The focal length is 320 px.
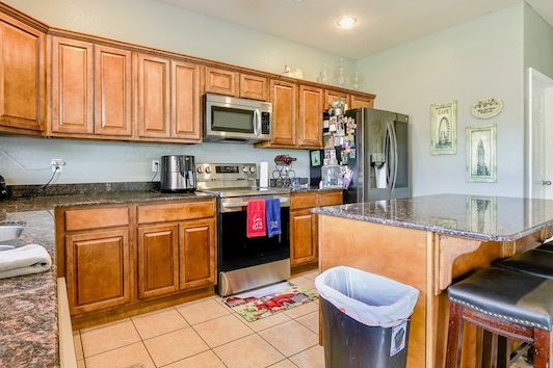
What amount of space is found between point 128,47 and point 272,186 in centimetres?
211

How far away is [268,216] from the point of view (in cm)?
308

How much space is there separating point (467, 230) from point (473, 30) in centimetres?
328

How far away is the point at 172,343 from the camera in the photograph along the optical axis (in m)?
2.16

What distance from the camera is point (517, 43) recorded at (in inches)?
130

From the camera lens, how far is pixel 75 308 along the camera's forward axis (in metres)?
2.25

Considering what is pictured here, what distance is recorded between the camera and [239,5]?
320 cm

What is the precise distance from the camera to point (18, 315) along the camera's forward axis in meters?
0.65

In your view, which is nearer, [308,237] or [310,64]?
[308,237]

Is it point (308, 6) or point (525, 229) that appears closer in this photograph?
point (525, 229)

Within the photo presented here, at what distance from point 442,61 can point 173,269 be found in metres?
3.74

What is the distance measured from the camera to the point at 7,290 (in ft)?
2.55

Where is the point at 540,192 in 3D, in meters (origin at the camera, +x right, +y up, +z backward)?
(2.90, -0.09, -3.69)

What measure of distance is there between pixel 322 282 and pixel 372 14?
312cm

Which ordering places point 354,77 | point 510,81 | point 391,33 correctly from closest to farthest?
point 510,81 → point 391,33 → point 354,77

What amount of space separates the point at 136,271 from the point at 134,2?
2.46m

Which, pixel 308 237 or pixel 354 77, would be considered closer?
pixel 308 237

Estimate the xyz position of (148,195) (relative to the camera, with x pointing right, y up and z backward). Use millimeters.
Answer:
(-1078, -99, -2680)

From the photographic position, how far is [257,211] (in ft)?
9.83

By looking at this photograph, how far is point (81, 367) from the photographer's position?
1885 millimetres

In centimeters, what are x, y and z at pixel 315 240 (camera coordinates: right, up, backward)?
(43, -63, -362)

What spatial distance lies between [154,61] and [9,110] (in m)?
1.16

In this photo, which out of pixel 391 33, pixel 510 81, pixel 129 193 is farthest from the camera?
pixel 391 33
